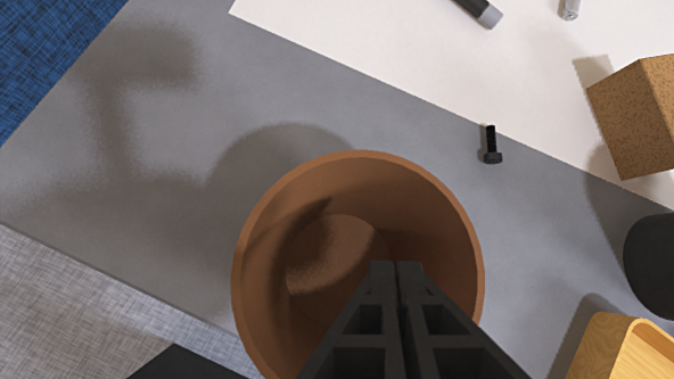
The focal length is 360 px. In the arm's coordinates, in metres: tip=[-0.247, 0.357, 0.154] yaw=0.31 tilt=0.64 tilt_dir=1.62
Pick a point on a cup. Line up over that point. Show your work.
Cup: at (334, 247)
Where the gripper would land if it went straight down: (350, 272)
Gap right in the picture: about -0.009 m
Gap up in the picture: about 0.013 m
Picture right, in the arm's axes = (cos(yaw), sin(yaw)) = (cos(0.31), sin(0.31)) = (0.952, 0.305)
Picture up, in the arm's axes = (-sin(yaw), cos(yaw)) = (-0.305, 0.952)
Move = gap right * picture right + gap up * picture up = -0.009 * (0.952, 0.305) + 0.013 * (-0.305, 0.952) = (-0.013, 0.010) m
Target = tip + move = (-0.247, 0.357) + (-0.013, 0.010) = (-0.260, 0.367) m
Length of the move = sqrt((-0.013)^2 + 0.010^2) = 0.016 m
Lined up before the move (within 0.02 m)? 0.016 < 0.02, so yes
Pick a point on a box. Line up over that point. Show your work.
Box: at (652, 117)
Where the gripper would land if it went straight down: (350, 272)
Gap right in the picture: about 0.179 m
Gap up in the picture: about 0.093 m
Picture right, in the arm's axes = (cos(yaw), sin(yaw)) = (cos(0.31), sin(0.31)) = (0.952, 0.305)
Picture up, in the arm's axes = (-sin(yaw), cos(yaw)) = (-0.305, 0.952)
Move = gap right * picture right + gap up * picture up = 0.179 * (0.952, 0.305) + 0.093 * (-0.305, 0.952) = (0.142, 0.143) m
Target = tip + move = (-0.247, 0.357) + (0.142, 0.143) = (-0.105, 0.500) m
Length of the move = sqrt(0.142^2 + 0.143^2) = 0.202 m
Lined up before the move (within 0.02 m)? 0.202 >= 0.02, so no
